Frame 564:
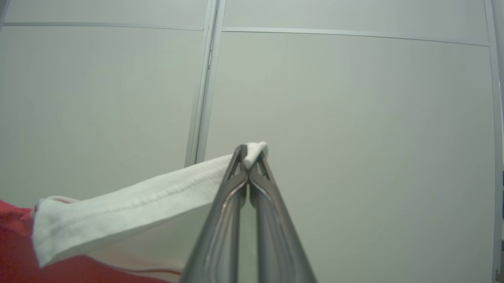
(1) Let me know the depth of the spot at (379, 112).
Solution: I'd estimate 24.6 inches.
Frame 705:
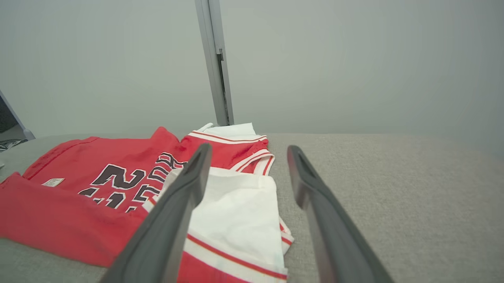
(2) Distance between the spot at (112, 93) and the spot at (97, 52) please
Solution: Approximately 5.7 inches.
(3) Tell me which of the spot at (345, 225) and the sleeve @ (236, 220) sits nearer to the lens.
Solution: The spot at (345, 225), I think.
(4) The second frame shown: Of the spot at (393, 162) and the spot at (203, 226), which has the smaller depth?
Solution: The spot at (203, 226) is closer.
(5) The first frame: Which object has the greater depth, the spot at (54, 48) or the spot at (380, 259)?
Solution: the spot at (54, 48)
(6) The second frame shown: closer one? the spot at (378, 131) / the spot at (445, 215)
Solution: Looks like the spot at (445, 215).
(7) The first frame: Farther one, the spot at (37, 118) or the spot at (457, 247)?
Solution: Farther: the spot at (37, 118)
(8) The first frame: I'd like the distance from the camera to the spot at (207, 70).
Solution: 27.9 inches.
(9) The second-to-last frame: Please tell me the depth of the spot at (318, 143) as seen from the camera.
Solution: 25.3 inches, roughly.
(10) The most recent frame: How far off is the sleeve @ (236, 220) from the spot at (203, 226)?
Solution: 1.3 inches
